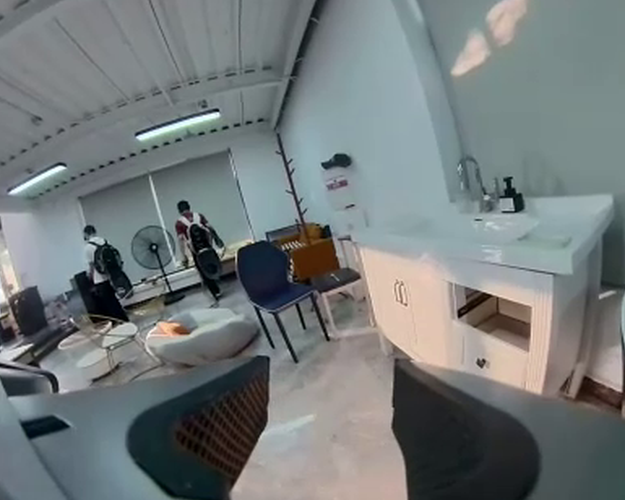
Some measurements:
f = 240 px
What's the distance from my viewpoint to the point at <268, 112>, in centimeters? 426.9 centimeters.
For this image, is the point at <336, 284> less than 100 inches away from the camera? Yes.
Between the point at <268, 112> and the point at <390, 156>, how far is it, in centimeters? 359.1 centimeters.
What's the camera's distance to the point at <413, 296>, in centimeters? 96.6 centimeters.
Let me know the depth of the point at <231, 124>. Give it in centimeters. 421.9 centimeters.
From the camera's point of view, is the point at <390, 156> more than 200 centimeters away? No.
